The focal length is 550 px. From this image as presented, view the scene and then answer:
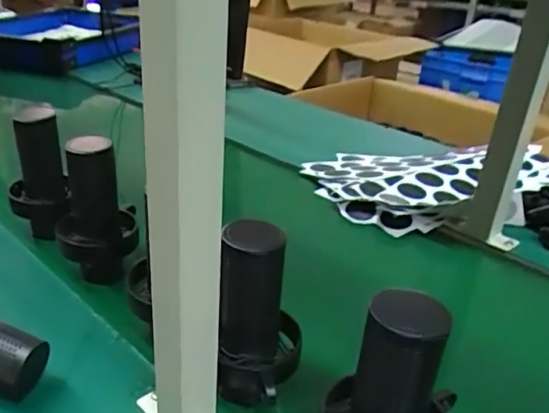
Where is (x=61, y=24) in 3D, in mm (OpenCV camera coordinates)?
(-692, -589, 1775)

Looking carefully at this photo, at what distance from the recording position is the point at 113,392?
1.634ft

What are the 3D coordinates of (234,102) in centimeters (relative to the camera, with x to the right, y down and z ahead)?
(-9.5, -24.3, 131.0)

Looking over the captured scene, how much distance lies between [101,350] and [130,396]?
0.08 m

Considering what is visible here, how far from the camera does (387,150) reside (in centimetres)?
117.6

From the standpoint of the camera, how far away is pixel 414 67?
94.90 inches

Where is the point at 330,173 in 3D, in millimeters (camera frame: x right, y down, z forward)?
(98, -58, 999)

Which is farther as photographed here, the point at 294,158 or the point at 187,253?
the point at 294,158

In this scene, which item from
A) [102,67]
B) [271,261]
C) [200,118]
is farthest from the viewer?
[102,67]

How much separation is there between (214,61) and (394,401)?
293mm

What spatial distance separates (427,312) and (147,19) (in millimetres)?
259

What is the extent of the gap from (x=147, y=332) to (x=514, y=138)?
20.34 inches

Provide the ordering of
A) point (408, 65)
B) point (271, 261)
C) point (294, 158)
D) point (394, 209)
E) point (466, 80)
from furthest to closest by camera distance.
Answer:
point (408, 65), point (466, 80), point (294, 158), point (394, 209), point (271, 261)

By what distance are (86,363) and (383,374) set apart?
30.5 cm

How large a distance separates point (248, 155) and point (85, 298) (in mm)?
489

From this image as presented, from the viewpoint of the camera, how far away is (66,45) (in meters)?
1.34

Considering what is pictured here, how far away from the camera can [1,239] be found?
0.76m

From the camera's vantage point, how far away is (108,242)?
64.4 centimetres

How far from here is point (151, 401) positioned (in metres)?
0.50

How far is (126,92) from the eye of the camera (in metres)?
1.32

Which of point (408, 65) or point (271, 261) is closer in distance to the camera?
point (271, 261)

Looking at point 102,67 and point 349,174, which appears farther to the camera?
point 102,67

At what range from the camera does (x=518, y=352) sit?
0.78m
